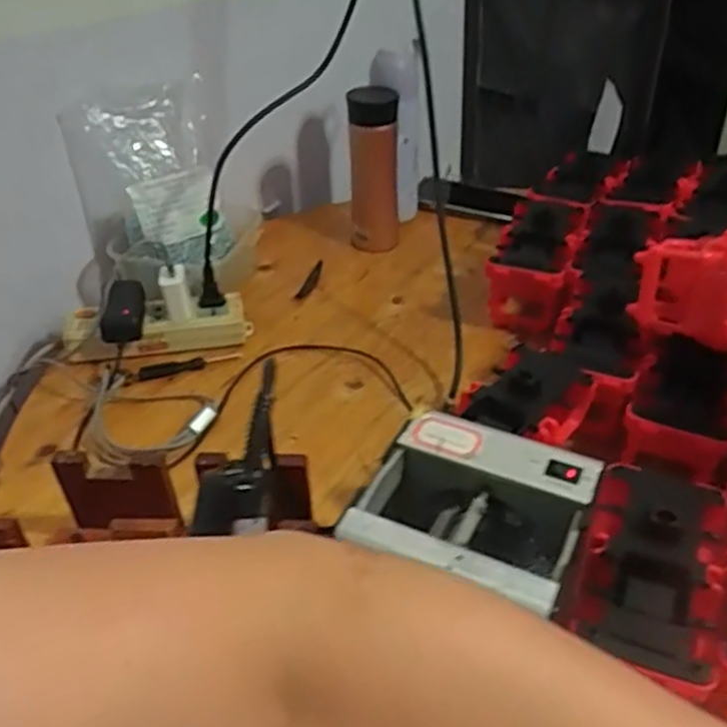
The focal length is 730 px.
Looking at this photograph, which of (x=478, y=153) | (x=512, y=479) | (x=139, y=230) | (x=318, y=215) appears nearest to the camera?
(x=512, y=479)

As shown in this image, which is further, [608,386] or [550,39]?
[550,39]

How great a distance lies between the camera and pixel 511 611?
0.828 feet

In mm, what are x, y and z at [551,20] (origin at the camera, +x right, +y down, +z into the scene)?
(288, -525, 1124)

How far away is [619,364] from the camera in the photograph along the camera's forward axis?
621 mm

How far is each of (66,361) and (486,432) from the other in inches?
19.48

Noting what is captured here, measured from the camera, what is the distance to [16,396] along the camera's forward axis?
0.778 meters

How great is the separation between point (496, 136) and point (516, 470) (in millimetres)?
1006

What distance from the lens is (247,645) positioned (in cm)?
21.5

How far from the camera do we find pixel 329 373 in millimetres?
753

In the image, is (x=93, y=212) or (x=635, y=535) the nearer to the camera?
(x=635, y=535)

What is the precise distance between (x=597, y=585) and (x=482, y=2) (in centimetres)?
104.4

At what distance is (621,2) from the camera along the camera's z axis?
41.38 inches

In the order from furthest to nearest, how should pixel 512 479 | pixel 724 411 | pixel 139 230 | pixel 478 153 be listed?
1. pixel 478 153
2. pixel 139 230
3. pixel 724 411
4. pixel 512 479

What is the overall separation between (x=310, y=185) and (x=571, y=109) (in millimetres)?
445

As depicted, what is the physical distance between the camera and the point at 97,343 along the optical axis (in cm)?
75.5

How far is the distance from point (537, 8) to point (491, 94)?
7.14 inches

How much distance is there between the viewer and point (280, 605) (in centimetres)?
22.1

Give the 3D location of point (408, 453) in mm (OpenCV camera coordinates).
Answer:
(28, 56, 457)

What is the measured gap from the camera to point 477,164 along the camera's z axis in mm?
1368

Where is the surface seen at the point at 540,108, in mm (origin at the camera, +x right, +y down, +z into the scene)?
(292, -421, 1210)

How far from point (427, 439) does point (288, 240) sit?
2.026 feet

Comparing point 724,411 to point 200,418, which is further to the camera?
point 200,418
